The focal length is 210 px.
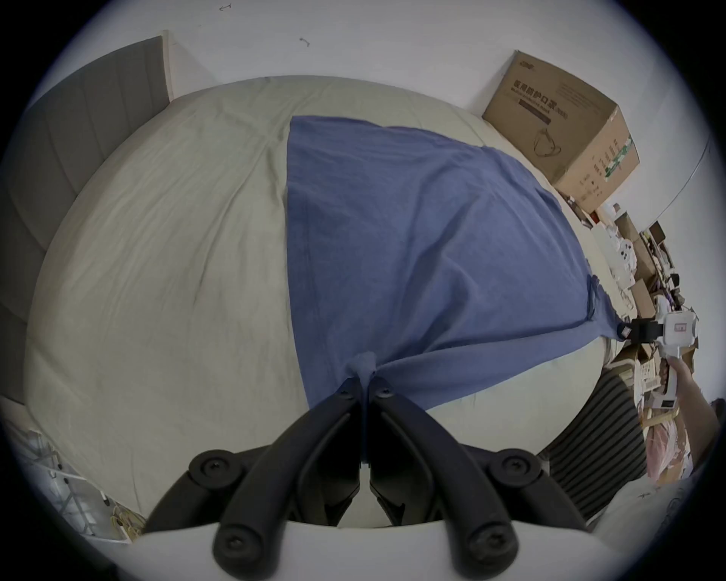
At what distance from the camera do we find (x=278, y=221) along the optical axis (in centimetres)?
18.9

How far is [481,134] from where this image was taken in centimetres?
53.0

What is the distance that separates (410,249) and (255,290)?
15.6cm

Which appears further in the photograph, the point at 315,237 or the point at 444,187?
the point at 444,187

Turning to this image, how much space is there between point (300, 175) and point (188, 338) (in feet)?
0.677

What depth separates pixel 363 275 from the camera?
195mm

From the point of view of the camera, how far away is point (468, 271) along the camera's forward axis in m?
0.225

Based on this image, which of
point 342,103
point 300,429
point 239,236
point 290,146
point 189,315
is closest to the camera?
point 300,429

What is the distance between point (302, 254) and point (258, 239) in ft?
0.142

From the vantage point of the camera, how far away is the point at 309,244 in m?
0.195

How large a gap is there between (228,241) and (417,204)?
0.708 ft

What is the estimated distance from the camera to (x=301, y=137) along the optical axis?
0.862 feet

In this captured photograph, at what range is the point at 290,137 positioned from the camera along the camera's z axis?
260 mm

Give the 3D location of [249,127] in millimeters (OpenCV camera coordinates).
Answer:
(-196, -283, 265)

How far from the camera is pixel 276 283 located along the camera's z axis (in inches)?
6.63

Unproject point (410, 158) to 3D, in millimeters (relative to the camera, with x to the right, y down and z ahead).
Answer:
(75, -213, 296)

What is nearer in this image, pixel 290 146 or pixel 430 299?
pixel 430 299

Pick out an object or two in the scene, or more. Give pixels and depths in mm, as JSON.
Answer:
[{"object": "shirt", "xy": [411, 244], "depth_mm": 224}]
